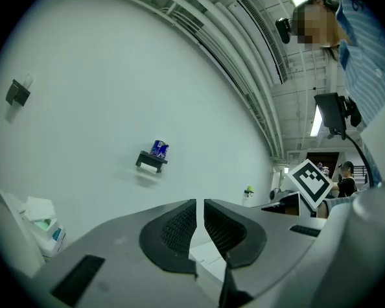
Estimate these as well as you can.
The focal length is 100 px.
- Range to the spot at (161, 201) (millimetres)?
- I'd say 684 millimetres.
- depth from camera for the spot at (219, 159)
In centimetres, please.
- Somewhere near 109.3 centimetres.
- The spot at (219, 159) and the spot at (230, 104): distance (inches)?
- I get 33.9 inches.
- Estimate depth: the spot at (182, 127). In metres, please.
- I'd say 0.800 metres.
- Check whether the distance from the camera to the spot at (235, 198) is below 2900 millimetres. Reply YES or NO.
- YES.
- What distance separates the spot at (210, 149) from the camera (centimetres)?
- Its depth is about 100.3 centimetres.
